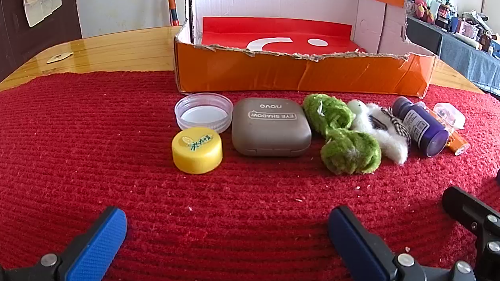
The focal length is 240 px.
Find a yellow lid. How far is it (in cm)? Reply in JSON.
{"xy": [196, 147], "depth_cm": 13.6}
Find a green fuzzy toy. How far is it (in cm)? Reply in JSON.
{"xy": [348, 152], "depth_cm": 12.1}
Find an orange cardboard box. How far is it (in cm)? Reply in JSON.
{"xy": [397, 66], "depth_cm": 17.8}
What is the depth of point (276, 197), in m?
0.124
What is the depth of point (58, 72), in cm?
29.4
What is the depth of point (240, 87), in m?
0.210
